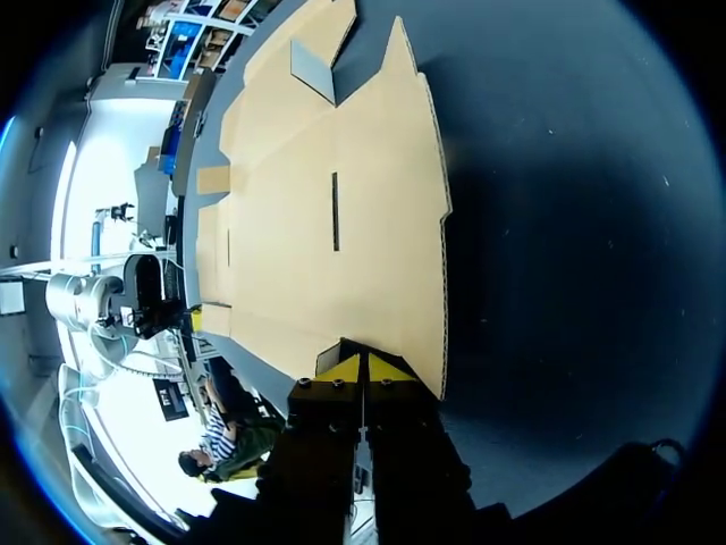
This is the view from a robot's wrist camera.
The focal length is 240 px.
[INFO] point (x=200, y=380)-point (x=524, y=211) closer to camera: Point (x=524, y=211)
[INFO] point (x=247, y=91) distance from viewpoint: 23.4cm
[INFO] point (x=230, y=335) range from camera: 25.7cm
